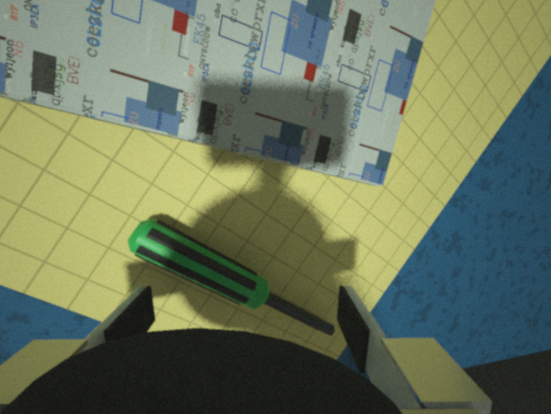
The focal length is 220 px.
(1) Compared with the surface at [102, 124], is the surface at [419, 13] closer to the camera?
Solution: No
(2) What depth does the camera see the surface at [504, 348] at? I need it in metres.
Solution: I'd say 0.199 metres.
(3) Estimate depth: the screwdriver at pixel [212, 270]. I need it in metres.
Solution: Its depth is about 0.096 metres.
(4) From where this photo was taken, how far away is the surface at [345, 230]? I need it in metres.
Solution: 0.130 metres, roughly.
(5) Pick the farther one: the surface at [392, 84] or the surface at [193, 26].
Solution: The surface at [392, 84] is the farther one.
(6) Distance of the surface at [187, 38] from the lens? I need it in metres.
Solution: Roughly 0.085 metres from the viewpoint.
(7) how far the surface at [345, 230] from the surface at [102, 124]
I need it in metres.
Solution: Roughly 0.127 metres in a straight line.
(8) Distance of the screwdriver at pixel [212, 270] relative to the surface at [193, 26]? I need it in metres.
Solution: They're about 0.096 metres apart.
